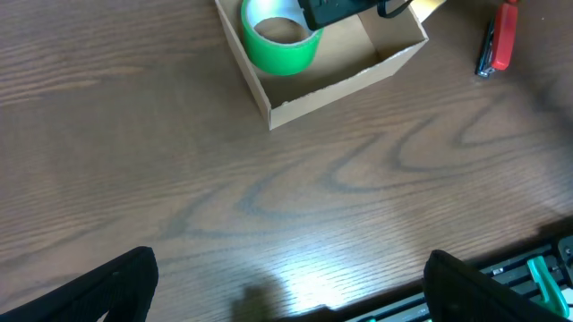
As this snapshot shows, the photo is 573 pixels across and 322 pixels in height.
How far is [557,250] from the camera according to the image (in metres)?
0.372

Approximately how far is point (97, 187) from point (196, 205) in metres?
0.130

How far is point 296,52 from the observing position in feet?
1.041

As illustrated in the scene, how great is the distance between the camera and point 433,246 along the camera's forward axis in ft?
1.265

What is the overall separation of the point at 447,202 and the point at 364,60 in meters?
0.227

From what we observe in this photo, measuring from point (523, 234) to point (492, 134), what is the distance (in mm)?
143

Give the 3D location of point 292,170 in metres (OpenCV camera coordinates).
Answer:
(0.005, 0.011, 0.387)

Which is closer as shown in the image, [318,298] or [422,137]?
[318,298]

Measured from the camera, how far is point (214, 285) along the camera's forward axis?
365 millimetres

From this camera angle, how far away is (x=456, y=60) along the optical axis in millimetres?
418

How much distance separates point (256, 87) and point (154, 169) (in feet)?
0.572

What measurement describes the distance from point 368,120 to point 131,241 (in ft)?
1.146

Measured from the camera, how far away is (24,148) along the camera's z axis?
1.221 ft

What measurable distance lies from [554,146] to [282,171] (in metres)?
0.390

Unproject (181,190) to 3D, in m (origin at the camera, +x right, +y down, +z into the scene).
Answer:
(-0.139, 0.038, 0.376)

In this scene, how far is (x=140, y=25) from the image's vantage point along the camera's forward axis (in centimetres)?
39.9

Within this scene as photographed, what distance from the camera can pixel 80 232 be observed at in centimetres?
36.4

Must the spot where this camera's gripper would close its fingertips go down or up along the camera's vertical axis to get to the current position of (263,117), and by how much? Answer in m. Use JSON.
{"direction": "up", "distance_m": 0.093}

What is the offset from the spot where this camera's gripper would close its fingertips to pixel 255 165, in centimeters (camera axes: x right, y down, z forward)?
(-4.3, -2.8, 29.0)

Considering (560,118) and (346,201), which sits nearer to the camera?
(346,201)

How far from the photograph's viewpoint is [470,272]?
7.6 centimetres

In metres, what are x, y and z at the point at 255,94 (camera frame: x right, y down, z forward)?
(-0.041, -0.084, 0.363)

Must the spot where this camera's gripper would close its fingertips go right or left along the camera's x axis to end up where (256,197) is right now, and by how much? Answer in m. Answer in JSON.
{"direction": "left", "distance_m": 0.041}

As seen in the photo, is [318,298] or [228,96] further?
[228,96]

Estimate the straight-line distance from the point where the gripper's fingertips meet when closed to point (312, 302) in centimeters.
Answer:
31.2
